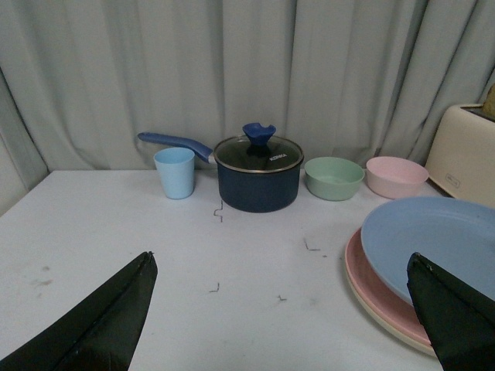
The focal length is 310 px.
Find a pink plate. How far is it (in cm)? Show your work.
Location: (382, 304)
Opposite edges: (346, 245), (415, 348)
Span in the image = √((415 − 346)² + (348 − 245)²) = 124 px
Real span ≈ 15.1 cm
Distance = focal length × real span ÷ span in the image = 310 × 15.1 ÷ 124 = 37.8 cm
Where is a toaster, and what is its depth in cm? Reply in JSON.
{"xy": [459, 165], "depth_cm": 58.8}
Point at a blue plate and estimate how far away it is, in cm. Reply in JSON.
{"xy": [451, 231], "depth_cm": 46.5}
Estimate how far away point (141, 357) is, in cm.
33.4
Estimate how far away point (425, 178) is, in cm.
60.3
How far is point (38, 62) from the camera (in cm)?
55.5
